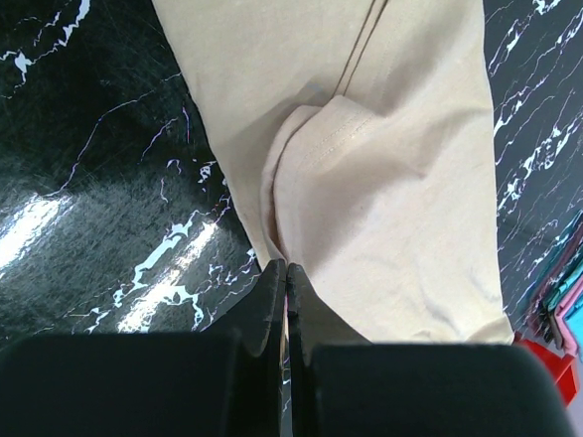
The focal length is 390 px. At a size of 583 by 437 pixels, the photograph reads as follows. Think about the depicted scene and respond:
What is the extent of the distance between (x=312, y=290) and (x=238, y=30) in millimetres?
134

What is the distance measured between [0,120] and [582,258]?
851mm

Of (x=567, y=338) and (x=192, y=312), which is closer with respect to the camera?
(x=192, y=312)

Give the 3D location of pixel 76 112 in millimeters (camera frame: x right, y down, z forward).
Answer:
(-89, -44, 159)

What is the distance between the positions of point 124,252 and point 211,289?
0.060 m

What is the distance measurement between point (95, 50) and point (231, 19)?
0.201 feet

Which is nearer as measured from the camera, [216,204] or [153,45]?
[153,45]

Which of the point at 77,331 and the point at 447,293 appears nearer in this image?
the point at 77,331

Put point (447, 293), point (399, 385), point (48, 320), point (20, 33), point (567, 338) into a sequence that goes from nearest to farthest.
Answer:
point (399, 385)
point (20, 33)
point (48, 320)
point (447, 293)
point (567, 338)

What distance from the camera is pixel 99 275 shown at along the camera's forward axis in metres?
0.192

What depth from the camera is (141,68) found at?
0.166 metres

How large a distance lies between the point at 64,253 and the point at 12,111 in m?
0.065

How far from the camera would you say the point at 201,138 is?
194 millimetres

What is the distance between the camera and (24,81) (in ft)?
0.476

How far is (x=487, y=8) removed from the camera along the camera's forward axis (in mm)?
278

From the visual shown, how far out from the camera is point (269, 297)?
0.337 feet

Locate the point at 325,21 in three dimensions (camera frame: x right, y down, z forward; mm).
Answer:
(18, -104, 205)

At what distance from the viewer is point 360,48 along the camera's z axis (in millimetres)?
223

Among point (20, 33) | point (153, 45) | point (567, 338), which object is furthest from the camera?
point (567, 338)

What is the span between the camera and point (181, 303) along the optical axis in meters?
0.227

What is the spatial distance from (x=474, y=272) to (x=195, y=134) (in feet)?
1.193

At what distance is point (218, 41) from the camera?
179 millimetres

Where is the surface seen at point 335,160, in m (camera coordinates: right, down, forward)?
(0.027, -0.036, 0.238)
